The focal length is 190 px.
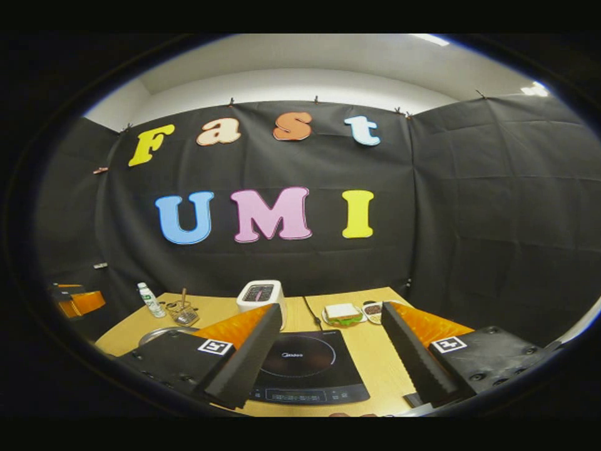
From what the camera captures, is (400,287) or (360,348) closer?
(360,348)

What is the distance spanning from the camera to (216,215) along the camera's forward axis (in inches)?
36.45

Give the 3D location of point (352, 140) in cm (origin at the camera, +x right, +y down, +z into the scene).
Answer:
(27.1, -55.2, 93.8)

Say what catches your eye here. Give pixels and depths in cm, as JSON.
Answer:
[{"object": "black induction cooktop", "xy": [304, 369], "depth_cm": 29.8}]

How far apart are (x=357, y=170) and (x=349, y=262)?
1.829 ft

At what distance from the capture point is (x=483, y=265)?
1.743 feet

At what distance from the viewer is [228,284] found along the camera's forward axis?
0.936 metres

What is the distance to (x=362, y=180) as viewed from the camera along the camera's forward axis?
94.3 centimetres

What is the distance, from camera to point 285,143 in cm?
93.0

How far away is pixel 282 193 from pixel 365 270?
635 mm

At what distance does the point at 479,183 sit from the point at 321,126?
0.910 m

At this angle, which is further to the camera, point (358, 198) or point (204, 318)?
point (358, 198)

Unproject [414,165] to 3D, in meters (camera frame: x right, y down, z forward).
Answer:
(0.672, -0.437, 0.943)

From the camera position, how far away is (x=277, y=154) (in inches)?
36.16

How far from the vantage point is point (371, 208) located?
95.2 centimetres

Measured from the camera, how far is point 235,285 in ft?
3.079

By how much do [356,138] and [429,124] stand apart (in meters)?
0.500

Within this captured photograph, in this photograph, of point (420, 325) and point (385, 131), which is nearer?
point (420, 325)
